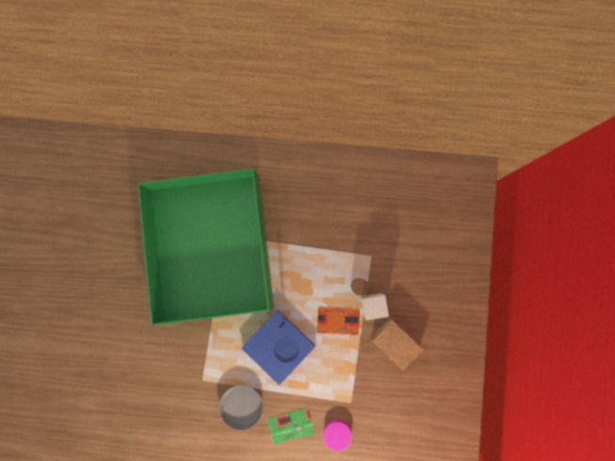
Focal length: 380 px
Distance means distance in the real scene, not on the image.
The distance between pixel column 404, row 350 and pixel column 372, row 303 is 0.120m.
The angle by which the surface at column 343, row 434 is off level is 0°.
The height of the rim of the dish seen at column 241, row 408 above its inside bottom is 0.014m.
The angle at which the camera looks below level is 83°.
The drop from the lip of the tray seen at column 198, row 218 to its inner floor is 0.051m.
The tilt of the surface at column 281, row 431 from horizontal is 0°.
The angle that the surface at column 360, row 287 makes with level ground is 0°.
